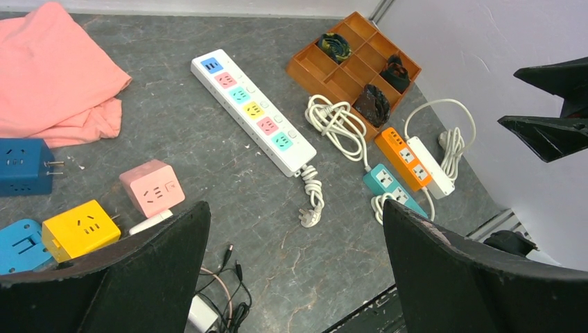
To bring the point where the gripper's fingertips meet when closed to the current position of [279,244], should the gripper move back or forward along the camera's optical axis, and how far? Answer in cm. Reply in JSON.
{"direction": "forward", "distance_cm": 36.8}

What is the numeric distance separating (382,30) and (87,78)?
0.874 metres

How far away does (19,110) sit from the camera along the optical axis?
0.434 m

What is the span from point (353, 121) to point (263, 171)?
24.7cm

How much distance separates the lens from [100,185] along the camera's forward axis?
449 millimetres

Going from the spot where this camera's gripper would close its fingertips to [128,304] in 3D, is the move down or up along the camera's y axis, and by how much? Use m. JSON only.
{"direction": "down", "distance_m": 0.017}

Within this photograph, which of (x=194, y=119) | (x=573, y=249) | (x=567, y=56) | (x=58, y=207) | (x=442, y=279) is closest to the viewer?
(x=442, y=279)

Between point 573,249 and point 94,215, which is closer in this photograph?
point 94,215

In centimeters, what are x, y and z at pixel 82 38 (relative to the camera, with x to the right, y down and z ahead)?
(-38.0, -22.6, 52.0)

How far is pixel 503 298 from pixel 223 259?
1.485 ft

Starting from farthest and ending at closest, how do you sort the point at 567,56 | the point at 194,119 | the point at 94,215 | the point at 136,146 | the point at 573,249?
1. the point at 573,249
2. the point at 567,56
3. the point at 194,119
4. the point at 136,146
5. the point at 94,215

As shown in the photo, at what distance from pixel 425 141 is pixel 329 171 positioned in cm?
33.7

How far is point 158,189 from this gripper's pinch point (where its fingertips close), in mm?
329

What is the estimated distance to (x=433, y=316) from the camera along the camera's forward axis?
0.305ft

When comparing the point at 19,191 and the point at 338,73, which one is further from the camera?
the point at 338,73

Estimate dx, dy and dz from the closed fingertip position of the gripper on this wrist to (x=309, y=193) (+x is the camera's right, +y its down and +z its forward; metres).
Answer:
(0.023, 0.031, 0.429)

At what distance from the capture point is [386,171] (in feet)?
2.138

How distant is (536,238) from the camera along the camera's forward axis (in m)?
0.785

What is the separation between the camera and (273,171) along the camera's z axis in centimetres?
57.7

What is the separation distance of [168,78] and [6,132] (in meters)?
0.256

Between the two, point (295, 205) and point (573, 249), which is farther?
point (573, 249)

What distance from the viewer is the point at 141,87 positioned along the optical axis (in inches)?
21.49

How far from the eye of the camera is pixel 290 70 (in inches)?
27.53

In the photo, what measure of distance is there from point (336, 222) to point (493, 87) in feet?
1.885

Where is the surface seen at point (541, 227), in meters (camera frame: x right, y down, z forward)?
(0.629, 0.156, 0.770)

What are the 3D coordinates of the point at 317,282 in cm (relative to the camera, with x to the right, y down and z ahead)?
(3.2, 19.7, 51.4)

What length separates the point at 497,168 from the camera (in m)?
0.820
